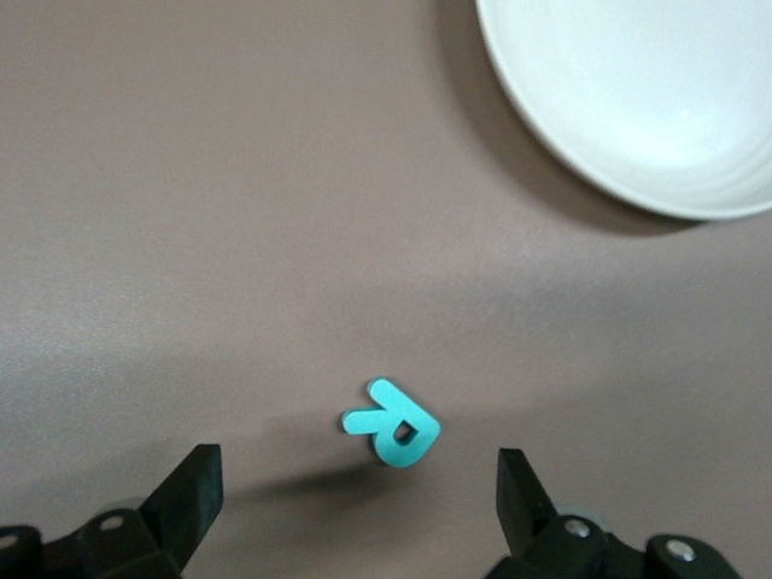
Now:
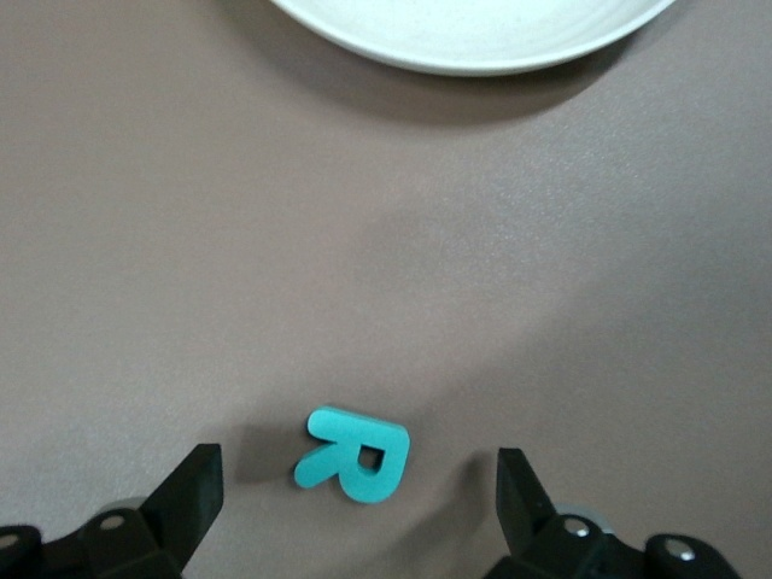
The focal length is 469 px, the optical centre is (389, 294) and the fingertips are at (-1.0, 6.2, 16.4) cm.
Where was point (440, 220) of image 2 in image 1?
[527, 279]
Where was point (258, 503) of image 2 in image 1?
[308, 432]
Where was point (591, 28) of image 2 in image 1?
[692, 197]
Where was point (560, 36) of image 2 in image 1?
[670, 190]
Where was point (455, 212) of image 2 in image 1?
[540, 278]
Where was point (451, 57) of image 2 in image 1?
[593, 165]
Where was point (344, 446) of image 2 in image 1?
[390, 415]
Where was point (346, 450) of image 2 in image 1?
[390, 418]
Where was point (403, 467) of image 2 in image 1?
[427, 448]
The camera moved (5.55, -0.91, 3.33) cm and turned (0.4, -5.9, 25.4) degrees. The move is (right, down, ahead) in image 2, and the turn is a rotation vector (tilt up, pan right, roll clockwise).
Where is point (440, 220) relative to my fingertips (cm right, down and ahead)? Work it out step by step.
Same point in image 1: (527, 279)
Lens distortion: small
Without the rotation = (527, 279) rotated by (-0.4, 5.9, -25.4) degrees = (560, 211)
Shift in x = 560 - 440 = 120 px
Pixels from centre = 560 - 389 = 171 px
Depth = (focal length * move right - pixels from centre * move ahead) / shift = (469 * 5.55 - 171 * 3.33) / 120 = (2602.95 - 569.43) / 120 = 2033.52 / 120 = 16.9 cm
Right of the camera = (x - centre x) * depth / focal length = (440 - 389) * 16.9 / 469 = 1.8 cm
Down from the camera = (y - centre y) * depth / focal length = (220 - 294) * 16.9 / 469 = -2.7 cm
From the fingertips = (right, down, depth) - fingertips = (1.8, -2.7, 16.9) - (-1.0, 6.2, 16.4) = (2.8, -8.9, 0.5) cm
Is that point where the fingertips would close? no
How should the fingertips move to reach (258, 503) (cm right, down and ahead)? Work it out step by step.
Same point in image 1: (308, 432)
Lens distortion: small
Without the rotation = (308, 432) rotated by (-0.4, 5.9, -25.4) degrees = (423, 446)
Shift in x = 423 - 258 = 165 px
Pixels from centre = 423 - 389 = 34 px
Depth = (focal length * move right - pixels from centre * move ahead) / shift = (469 * 5.55 - 34 * 3.33) / 165 = (2602.95 - 113.22) / 165 = 2489.73 / 165 = 15.1 cm
Right of the camera = (x - centre x) * depth / focal length = (258 - 389) * 15.1 / 469 = -4.2 cm
Down from the camera = (y - centre y) * depth / focal length = (503 - 294) * 15.1 / 469 = 6.7 cm
From the fingertips = (right, down, depth) - fingertips = (-4.2, 6.7, 15.1) - (-1.0, 6.2, 16.4) = (-3.2, 0.5, -1.3) cm
Is that point where the fingertips would close? maybe
